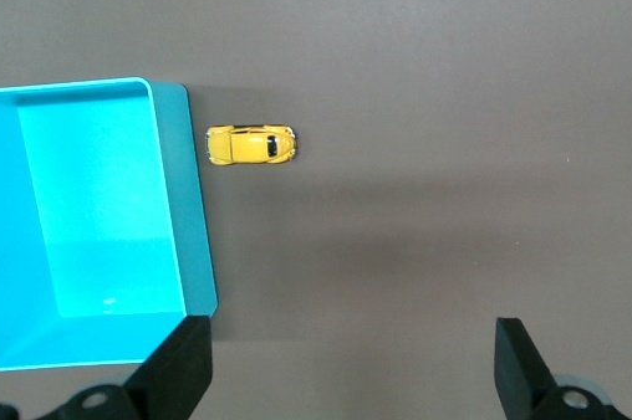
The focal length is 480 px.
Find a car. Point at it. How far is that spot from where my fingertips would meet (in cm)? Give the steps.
Where the fingertips would meet: at (355, 329), depth: about 16.4 cm
Car: at (234, 144), depth: about 56.7 cm
Forward = object depth - fingertip depth = 56.7 - 16.4 = 40.3 cm
Right of the fingertips: about -16.8 cm
Down from the fingertips: about -6.5 cm
Total distance = sqrt(forward^2 + right^2 + down^2) = sqrt(40.3^2 + (-16.8)^2 + (-6.5)^2) = 44.1 cm
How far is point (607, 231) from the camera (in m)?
0.602
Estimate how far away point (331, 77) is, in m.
0.583
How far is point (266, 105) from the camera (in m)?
0.592
